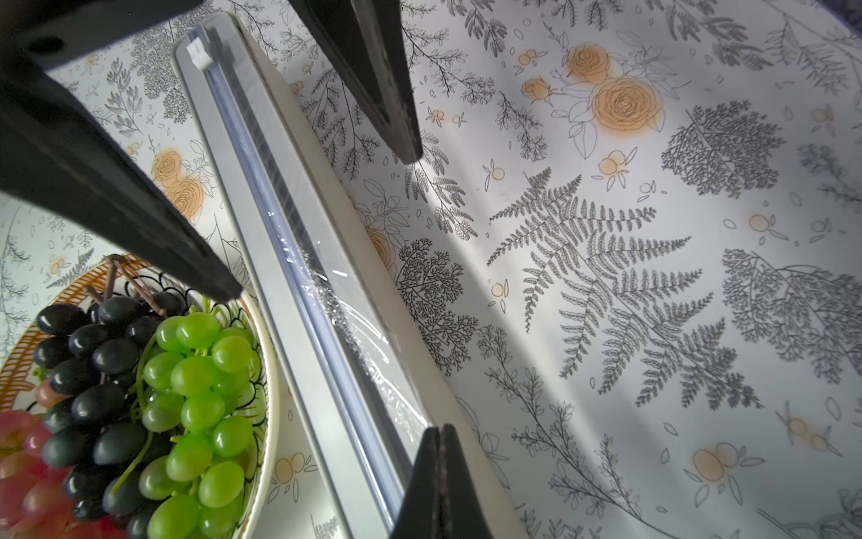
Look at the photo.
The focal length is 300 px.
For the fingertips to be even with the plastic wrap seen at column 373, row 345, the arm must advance 4.1 centimetres.
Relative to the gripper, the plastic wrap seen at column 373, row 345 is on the left.
